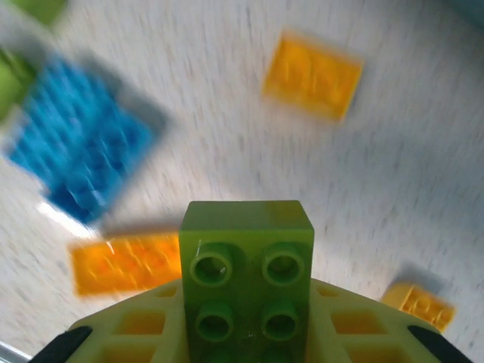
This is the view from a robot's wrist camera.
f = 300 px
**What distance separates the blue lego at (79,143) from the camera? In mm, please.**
161mm

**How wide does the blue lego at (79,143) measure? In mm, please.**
66mm

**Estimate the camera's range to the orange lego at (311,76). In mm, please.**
158mm

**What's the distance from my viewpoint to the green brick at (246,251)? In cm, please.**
6.7cm

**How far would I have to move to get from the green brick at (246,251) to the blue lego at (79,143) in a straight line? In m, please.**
0.136m

